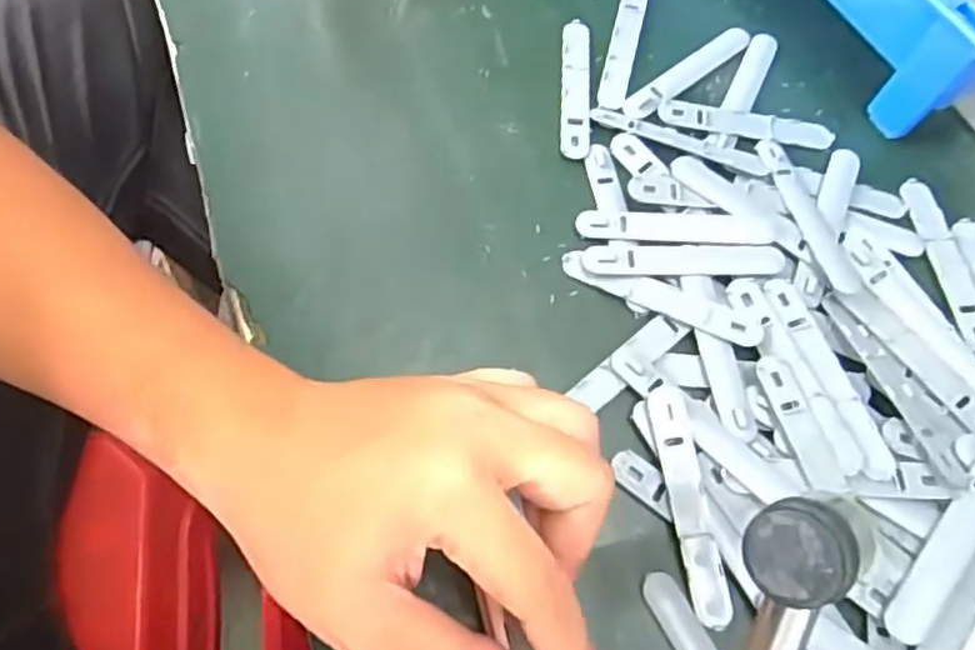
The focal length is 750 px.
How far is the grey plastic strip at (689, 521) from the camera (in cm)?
31.6
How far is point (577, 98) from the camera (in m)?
0.412
